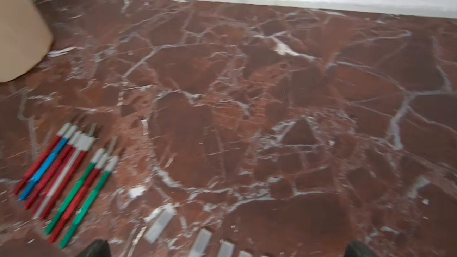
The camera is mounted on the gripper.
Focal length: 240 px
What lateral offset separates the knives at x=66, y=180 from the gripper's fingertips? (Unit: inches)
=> Probably 8.6 in to the left.
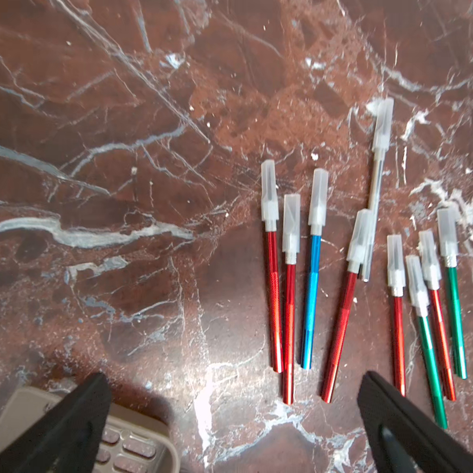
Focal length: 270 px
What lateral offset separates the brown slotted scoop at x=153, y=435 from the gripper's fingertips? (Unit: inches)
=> Probably 1.8 in to the left.
